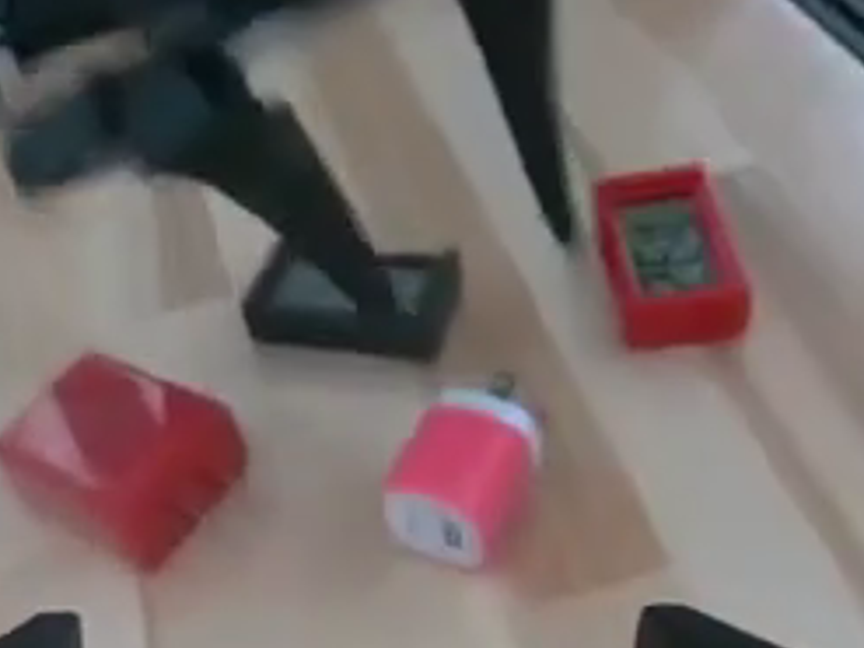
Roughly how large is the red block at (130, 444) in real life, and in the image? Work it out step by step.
Actual span ≈ 5.2 cm
Edges: (62, 520), (184, 385)
Span in pixels = sqrt((184 - 62)^2 + (520 - 385)^2) = 182 px
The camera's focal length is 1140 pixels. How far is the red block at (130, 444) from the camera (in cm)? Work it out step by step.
Depth = focal length * actual span / span in pixels = 1140 * 5.2 / 182 = 32.6 cm
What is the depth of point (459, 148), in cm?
42.2
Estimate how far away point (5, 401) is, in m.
0.388
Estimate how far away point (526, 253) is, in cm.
37.4
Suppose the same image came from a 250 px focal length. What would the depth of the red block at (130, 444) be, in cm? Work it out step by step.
Depth = focal length * actual span / span in pixels = 250 * 5.2 / 182 = 7.1 cm
